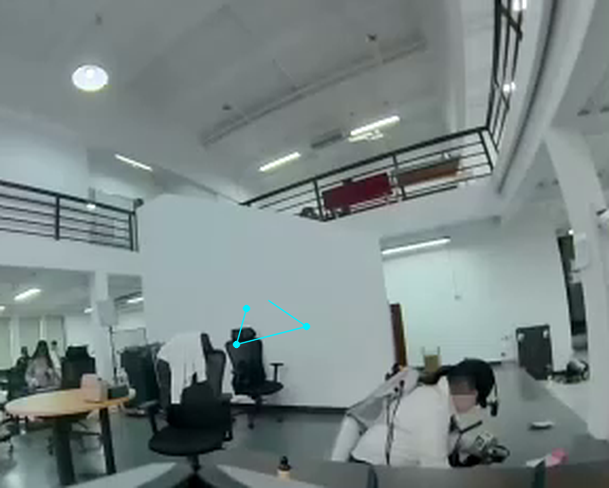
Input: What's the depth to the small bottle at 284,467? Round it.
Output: about 0.6 metres
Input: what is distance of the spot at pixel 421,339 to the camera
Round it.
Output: about 5.4 metres
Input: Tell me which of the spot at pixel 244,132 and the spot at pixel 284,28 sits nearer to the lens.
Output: the spot at pixel 284,28
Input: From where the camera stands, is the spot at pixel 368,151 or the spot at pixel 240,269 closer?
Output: the spot at pixel 240,269
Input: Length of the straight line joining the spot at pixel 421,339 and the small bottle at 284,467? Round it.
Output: about 5.3 metres
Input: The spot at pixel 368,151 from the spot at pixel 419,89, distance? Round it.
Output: about 2.0 metres
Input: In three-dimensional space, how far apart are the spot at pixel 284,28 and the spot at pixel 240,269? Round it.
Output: about 4.3 metres
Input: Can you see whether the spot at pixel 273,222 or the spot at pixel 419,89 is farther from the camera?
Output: the spot at pixel 419,89
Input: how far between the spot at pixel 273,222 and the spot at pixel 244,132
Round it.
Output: about 4.4 metres
